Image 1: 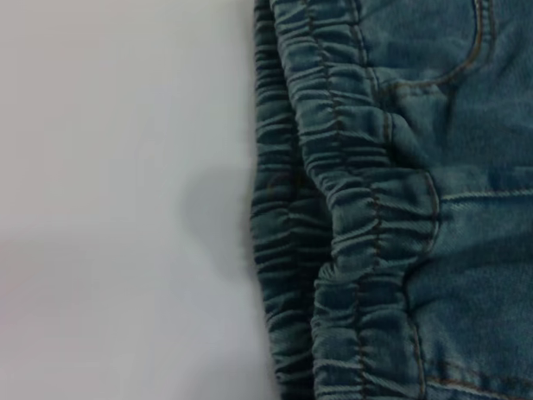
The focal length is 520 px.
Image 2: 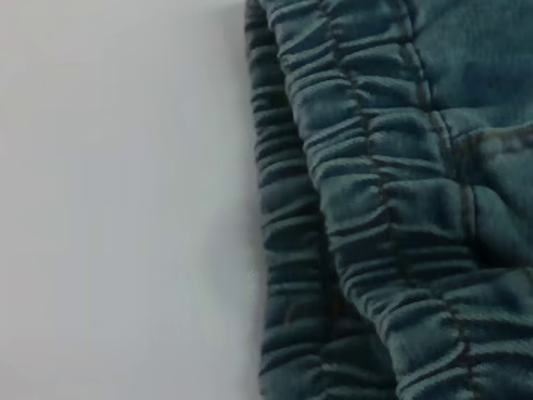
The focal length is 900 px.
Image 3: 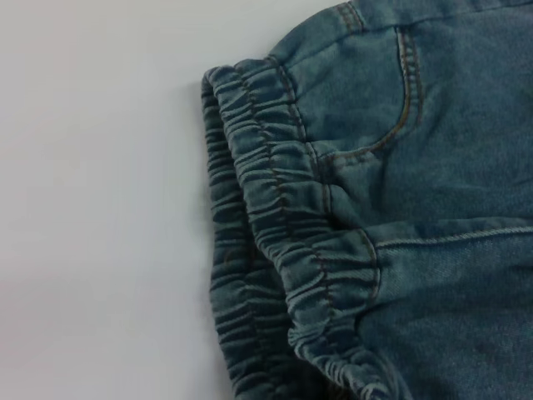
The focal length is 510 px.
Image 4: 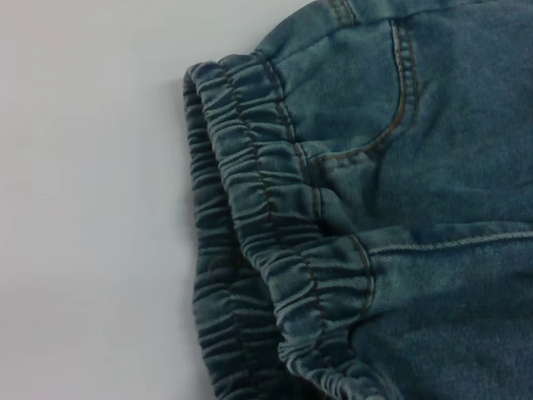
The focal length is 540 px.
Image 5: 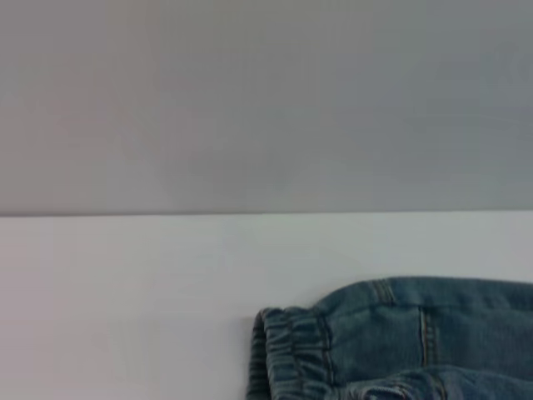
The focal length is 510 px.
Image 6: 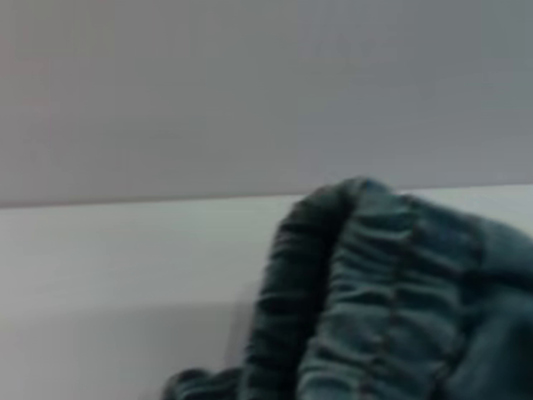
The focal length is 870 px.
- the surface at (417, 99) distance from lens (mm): 398
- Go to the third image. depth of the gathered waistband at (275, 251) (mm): 299
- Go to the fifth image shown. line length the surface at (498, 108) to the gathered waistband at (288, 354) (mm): 268
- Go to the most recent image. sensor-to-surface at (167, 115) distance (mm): 379
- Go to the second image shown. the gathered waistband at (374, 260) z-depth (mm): 305
